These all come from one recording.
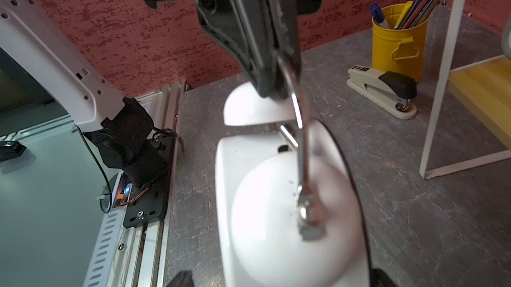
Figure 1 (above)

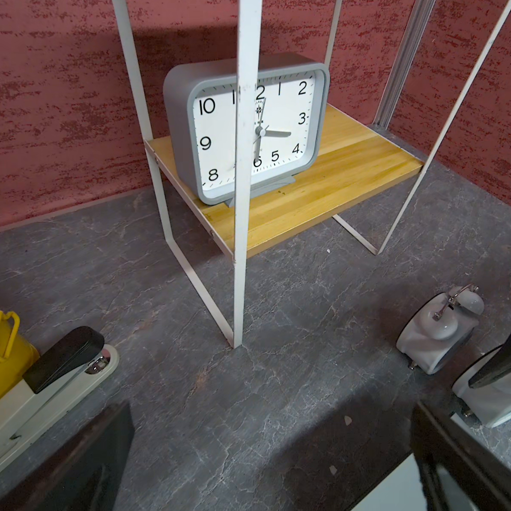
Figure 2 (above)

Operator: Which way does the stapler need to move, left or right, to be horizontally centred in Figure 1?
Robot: left
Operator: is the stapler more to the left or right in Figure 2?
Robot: left
